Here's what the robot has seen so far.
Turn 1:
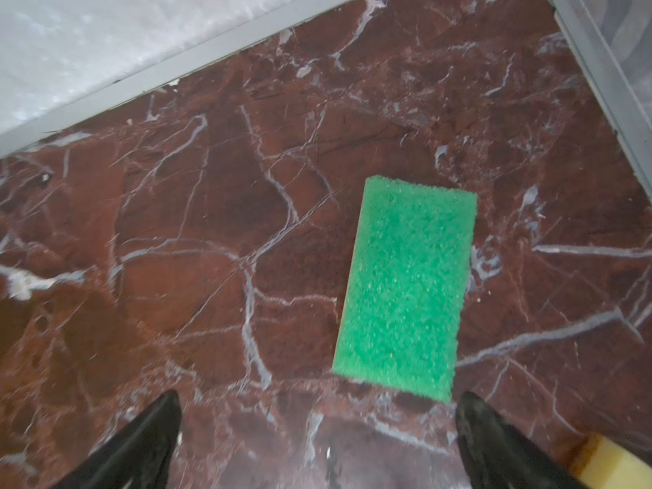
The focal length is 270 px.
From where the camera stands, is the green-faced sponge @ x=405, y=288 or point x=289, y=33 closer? green-faced sponge @ x=405, y=288
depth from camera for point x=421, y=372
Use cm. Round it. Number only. 16
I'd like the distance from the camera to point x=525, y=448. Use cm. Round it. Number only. 7
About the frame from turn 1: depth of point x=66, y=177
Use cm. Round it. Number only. 21
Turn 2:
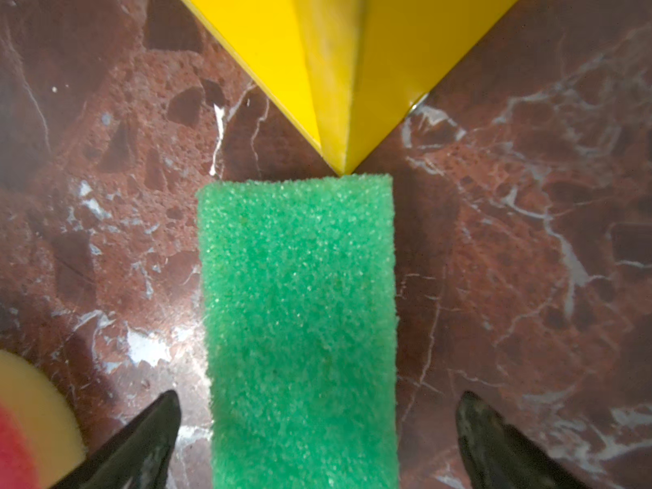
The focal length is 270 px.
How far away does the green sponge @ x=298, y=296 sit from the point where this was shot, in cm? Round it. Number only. 9
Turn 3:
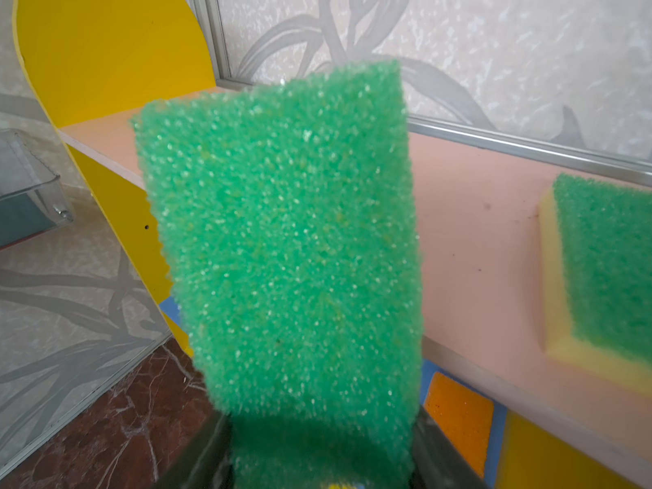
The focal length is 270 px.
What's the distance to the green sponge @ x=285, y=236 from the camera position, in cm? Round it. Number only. 7
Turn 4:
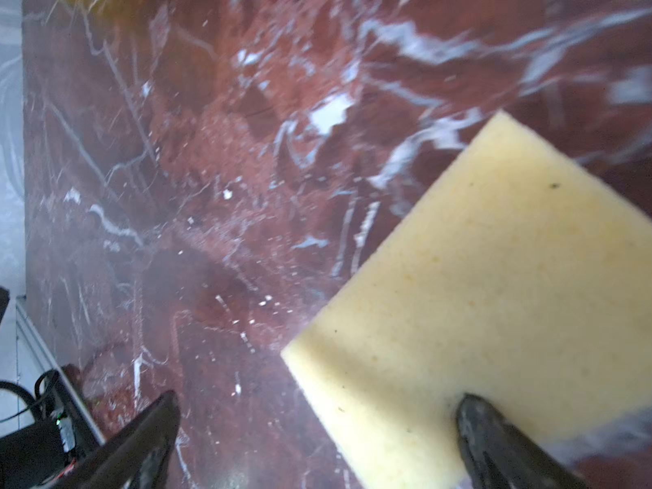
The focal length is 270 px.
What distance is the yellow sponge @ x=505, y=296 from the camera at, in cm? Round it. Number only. 8
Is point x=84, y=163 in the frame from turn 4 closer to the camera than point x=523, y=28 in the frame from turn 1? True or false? false
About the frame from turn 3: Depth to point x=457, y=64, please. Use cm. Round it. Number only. 31
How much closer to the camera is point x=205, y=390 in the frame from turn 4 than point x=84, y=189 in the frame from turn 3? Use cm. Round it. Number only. 22
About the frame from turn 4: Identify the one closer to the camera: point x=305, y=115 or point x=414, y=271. point x=414, y=271
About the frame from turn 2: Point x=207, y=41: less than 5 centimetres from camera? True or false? false
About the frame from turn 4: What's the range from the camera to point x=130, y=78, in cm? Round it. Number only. 22
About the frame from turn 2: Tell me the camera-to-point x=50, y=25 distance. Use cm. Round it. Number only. 12
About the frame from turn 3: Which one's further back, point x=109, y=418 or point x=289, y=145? point x=109, y=418
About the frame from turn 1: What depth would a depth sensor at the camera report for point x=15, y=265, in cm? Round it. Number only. 21
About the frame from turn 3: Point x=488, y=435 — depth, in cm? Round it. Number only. 30
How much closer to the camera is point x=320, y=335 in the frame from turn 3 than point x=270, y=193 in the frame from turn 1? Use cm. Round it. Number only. 13
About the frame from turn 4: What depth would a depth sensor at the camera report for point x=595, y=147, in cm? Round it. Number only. 8
